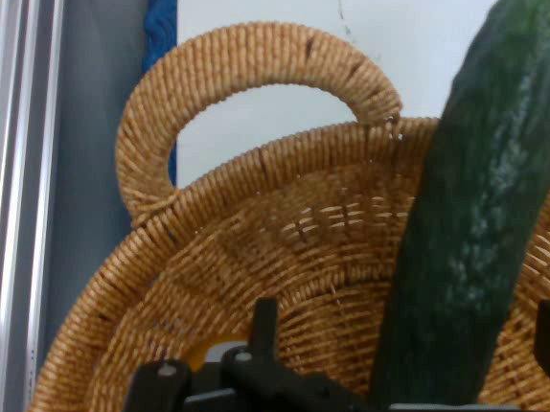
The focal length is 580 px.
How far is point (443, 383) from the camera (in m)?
0.18
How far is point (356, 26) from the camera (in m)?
0.34
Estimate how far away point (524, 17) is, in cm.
16.5
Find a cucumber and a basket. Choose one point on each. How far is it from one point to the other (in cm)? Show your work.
Cucumber: at (518, 88), depth: about 16.5 cm
Basket: at (297, 222), depth: about 25.7 cm
Offset in the image plane: about 7.6 cm
Depth offset = 25.7 - 16.5 = 9.2 cm
Total distance = sqrt(offset in the image plane^2 + depth offset^2) = sqrt(7.6^2 + 9.2^2) = 11.9 cm
